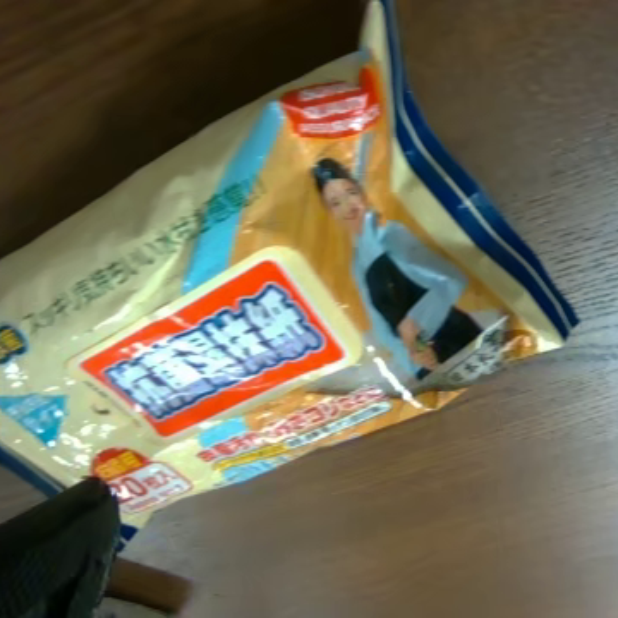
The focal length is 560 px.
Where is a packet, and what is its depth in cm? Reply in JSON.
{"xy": [292, 285], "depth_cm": 16.4}
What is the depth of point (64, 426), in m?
0.196
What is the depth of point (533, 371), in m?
0.237
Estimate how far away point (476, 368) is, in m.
0.185
